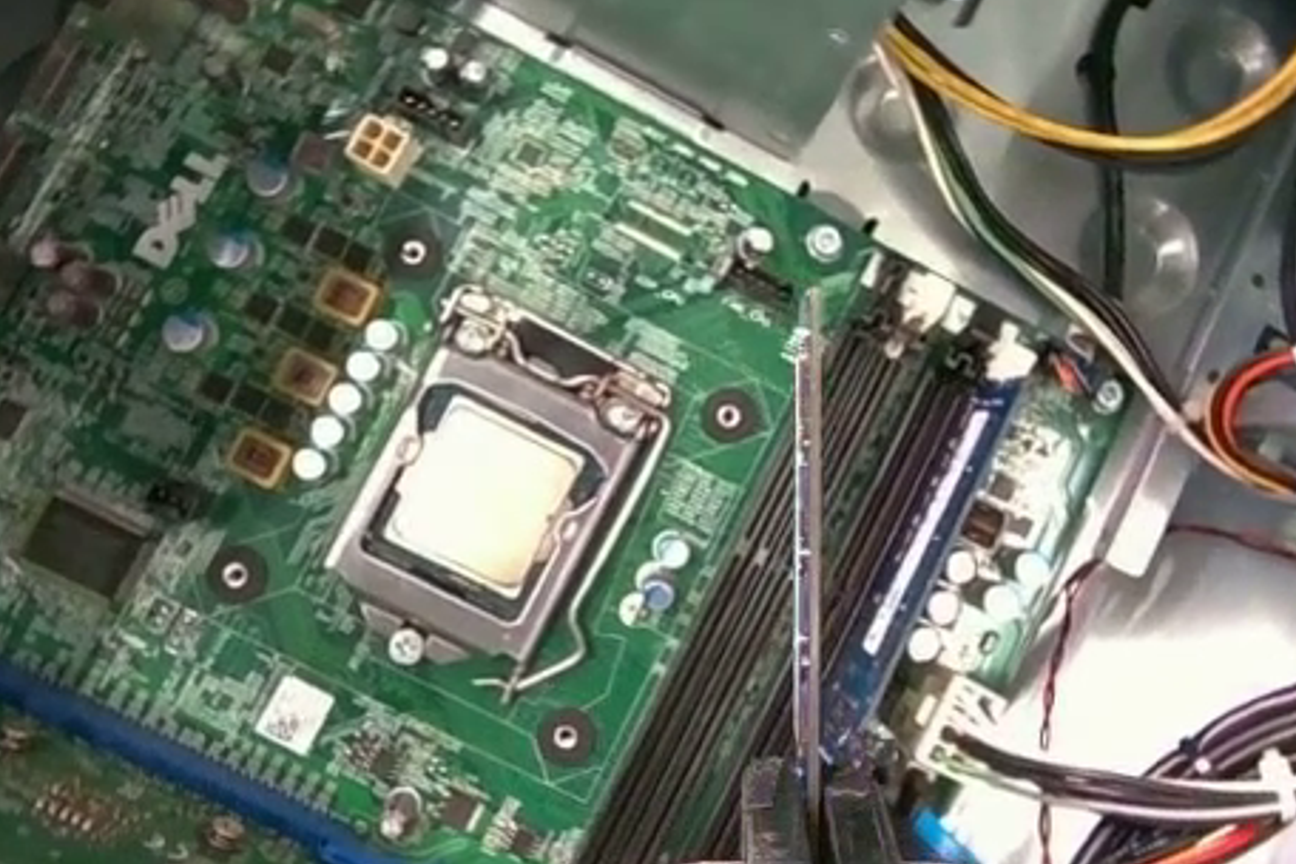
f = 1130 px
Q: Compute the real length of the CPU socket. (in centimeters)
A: 7.2
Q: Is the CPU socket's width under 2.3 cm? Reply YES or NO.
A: NO
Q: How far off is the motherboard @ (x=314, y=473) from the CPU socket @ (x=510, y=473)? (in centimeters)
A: 3.9
